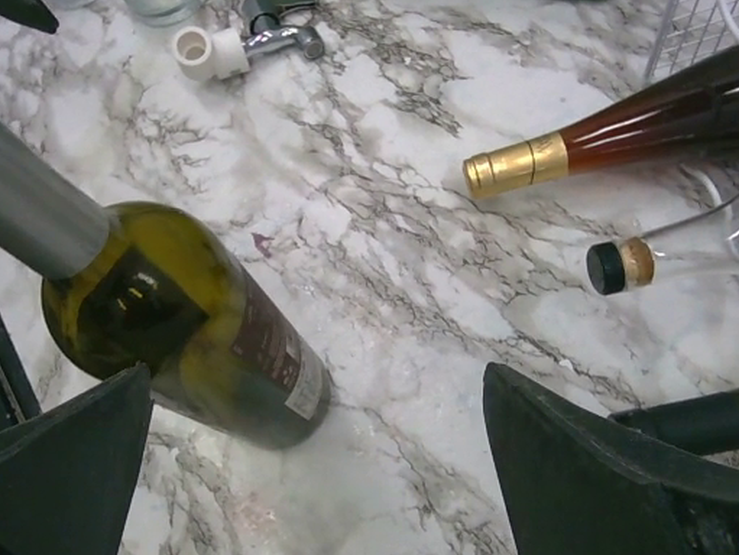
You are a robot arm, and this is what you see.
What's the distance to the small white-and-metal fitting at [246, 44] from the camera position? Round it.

49 cm

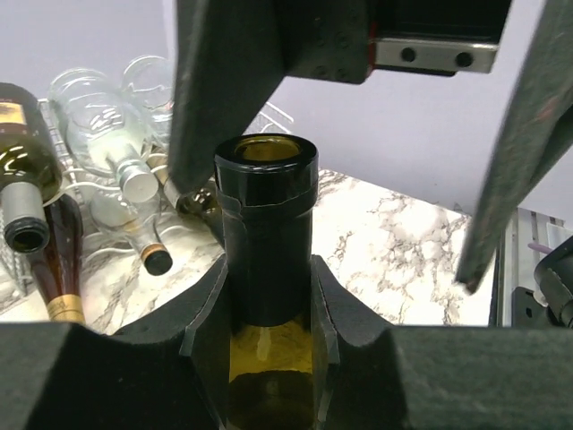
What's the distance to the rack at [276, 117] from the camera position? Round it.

52 cm

